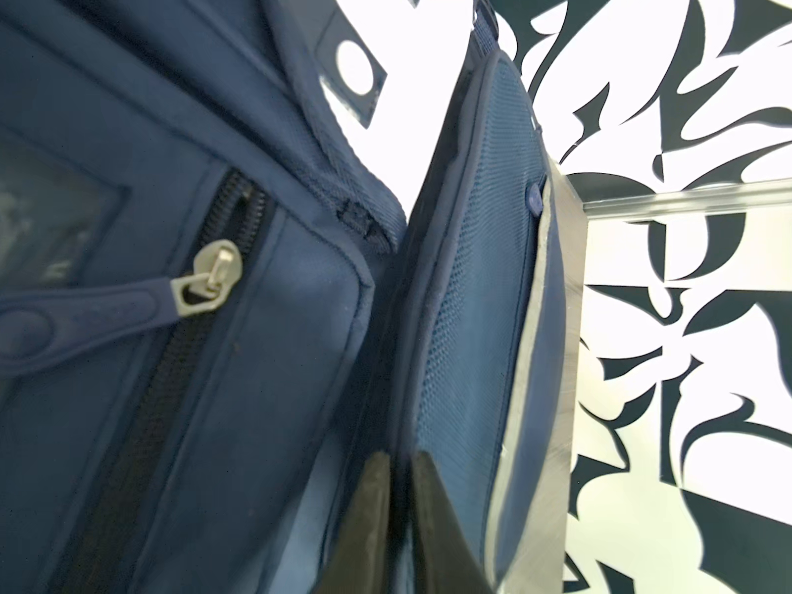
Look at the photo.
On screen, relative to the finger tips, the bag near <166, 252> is higher.
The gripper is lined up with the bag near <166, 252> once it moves 5.0 cm to the left and 6.1 cm up.
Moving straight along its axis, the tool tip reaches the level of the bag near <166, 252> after 0.8 cm.
